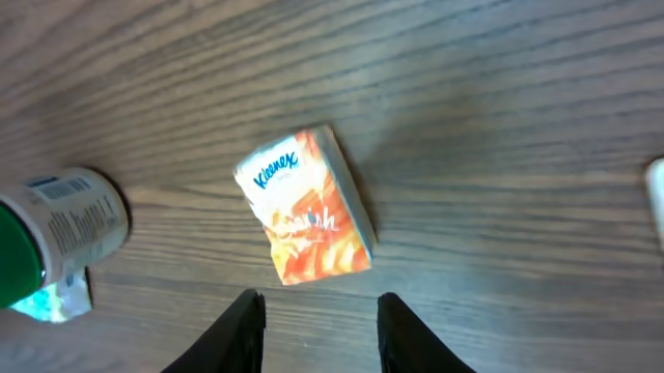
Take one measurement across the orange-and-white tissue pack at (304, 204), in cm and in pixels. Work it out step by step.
Physical size: about 7.2 cm
Edge pixels: (277, 140), (334, 275)
Size in pixels = sqrt((334 - 277)^2 + (275 - 140)^2) = 147 px
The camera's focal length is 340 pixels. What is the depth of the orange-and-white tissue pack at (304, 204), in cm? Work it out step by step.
Depth = focal length * physical size / size in pixels = 340 * 7.2 / 147 = 16.7 cm
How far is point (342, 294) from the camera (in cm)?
20.8
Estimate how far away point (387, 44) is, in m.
0.16
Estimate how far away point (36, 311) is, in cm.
26.1
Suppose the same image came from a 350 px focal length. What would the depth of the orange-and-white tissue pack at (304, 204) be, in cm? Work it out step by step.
Depth = focal length * physical size / size in pixels = 350 * 7.2 / 147 = 17.1 cm
